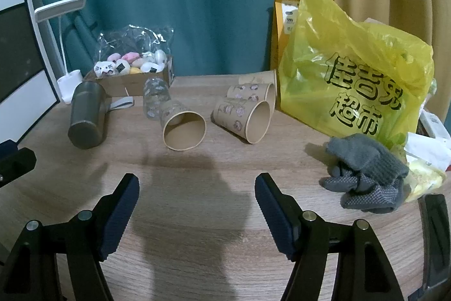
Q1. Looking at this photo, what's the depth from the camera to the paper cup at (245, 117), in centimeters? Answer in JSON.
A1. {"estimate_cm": 29.1}

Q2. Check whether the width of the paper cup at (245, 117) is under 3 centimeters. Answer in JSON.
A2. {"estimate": false}

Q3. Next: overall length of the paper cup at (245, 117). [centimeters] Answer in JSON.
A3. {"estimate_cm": 9.8}

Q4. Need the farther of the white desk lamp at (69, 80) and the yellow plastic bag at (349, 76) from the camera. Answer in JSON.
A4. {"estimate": "white desk lamp"}

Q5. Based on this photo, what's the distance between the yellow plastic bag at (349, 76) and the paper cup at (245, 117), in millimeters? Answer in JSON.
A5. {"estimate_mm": 208}

